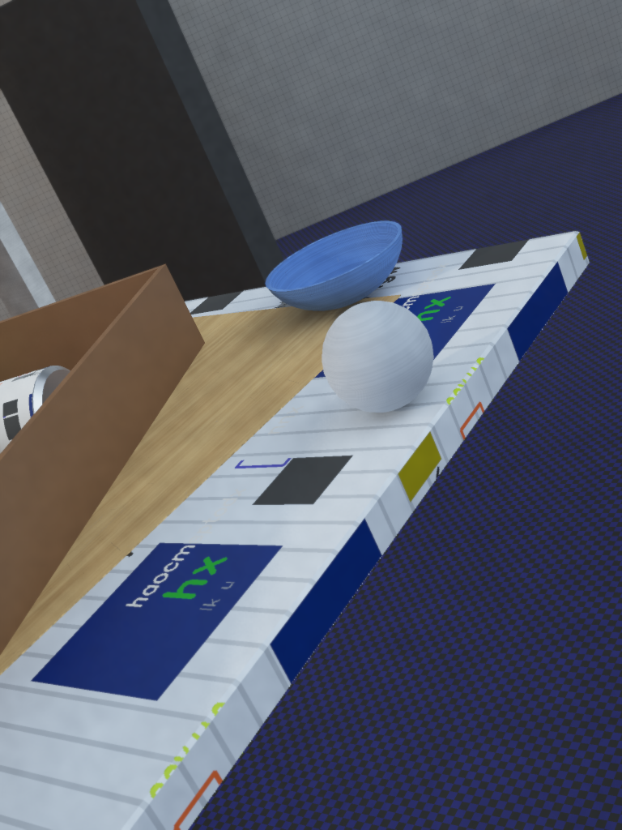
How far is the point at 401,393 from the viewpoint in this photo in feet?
2.04

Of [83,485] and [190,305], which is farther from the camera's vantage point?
[190,305]

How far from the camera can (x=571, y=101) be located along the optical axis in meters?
3.43

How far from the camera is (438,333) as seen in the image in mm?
724

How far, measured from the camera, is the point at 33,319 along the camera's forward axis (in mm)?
921

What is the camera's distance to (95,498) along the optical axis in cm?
70.1

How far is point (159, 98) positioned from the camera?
2.68 metres

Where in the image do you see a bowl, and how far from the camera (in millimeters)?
[337,262], 898 millimeters

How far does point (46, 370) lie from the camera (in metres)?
0.74

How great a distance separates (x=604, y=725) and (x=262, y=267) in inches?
73.31

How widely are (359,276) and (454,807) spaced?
67.6 centimetres

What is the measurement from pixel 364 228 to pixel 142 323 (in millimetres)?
205

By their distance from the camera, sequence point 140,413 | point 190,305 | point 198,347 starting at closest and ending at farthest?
point 140,413 → point 198,347 → point 190,305

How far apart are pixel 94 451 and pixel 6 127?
116.17 inches

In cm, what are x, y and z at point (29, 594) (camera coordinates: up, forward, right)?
(-10.3, 61.8, -16.2)

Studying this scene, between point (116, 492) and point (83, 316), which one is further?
point (83, 316)

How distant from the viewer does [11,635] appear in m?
0.59

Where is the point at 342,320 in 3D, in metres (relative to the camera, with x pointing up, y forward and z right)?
(0.055, 0.627, 0.019)
